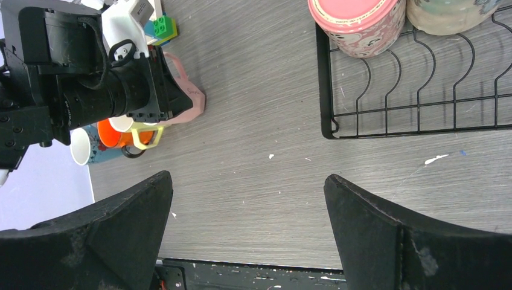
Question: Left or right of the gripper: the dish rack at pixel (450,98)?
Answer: right

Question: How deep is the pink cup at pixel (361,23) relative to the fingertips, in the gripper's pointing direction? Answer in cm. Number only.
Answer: 15.4

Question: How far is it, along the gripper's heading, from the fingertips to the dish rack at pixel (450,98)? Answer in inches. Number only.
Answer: 6.5

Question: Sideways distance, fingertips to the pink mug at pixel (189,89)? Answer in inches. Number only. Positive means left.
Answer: +4.2

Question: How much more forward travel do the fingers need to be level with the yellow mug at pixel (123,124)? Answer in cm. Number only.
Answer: 25.5

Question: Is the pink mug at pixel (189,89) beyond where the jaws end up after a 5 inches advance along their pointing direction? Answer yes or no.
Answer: yes

